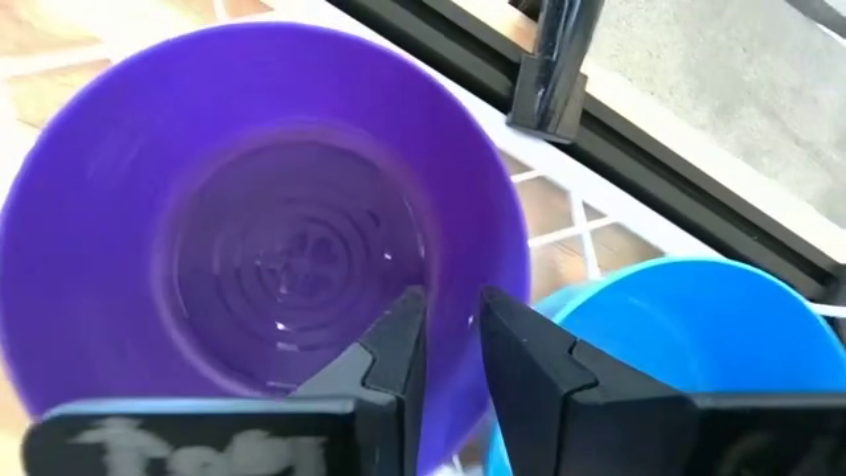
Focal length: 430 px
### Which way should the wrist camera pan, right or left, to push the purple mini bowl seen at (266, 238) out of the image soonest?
right

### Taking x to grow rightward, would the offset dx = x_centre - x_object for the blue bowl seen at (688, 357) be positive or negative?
negative

